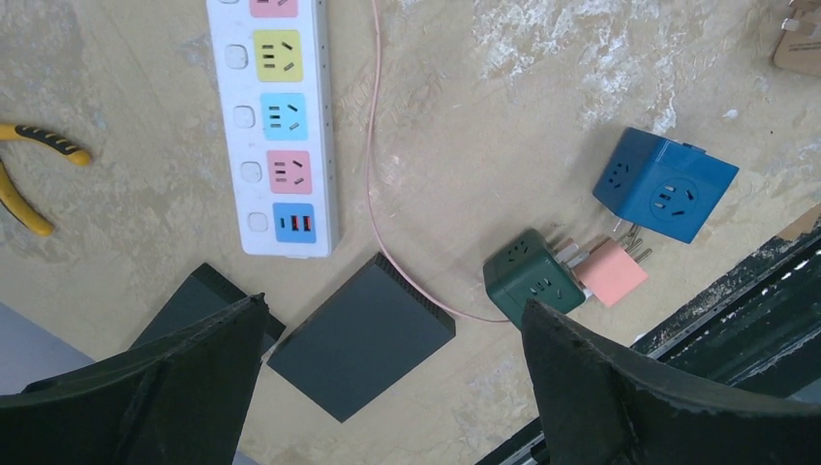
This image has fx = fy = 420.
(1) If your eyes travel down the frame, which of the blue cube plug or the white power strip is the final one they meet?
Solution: the blue cube plug
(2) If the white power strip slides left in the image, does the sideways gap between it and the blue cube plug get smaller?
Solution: no
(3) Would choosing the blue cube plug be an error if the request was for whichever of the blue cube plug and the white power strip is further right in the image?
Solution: no
